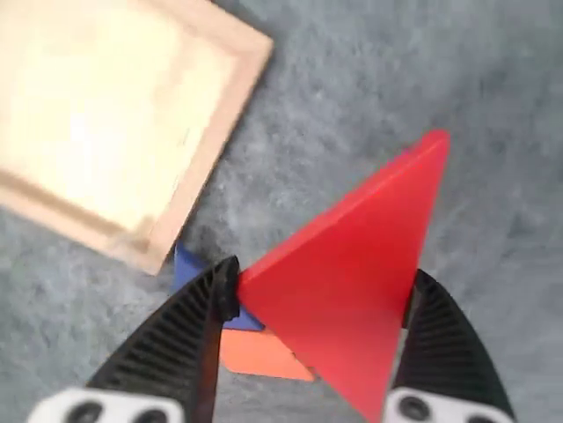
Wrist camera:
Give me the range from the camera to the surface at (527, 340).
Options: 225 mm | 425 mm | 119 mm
225 mm
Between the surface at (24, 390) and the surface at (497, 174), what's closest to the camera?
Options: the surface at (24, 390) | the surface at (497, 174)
the surface at (497, 174)
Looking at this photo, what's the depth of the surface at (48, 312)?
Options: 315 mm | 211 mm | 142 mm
211 mm
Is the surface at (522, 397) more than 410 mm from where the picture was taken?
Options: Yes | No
No
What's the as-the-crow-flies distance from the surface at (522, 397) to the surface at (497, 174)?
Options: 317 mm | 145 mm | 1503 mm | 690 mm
145 mm
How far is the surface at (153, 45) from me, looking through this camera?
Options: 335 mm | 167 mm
167 mm
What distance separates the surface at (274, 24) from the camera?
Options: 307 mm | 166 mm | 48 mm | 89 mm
166 mm
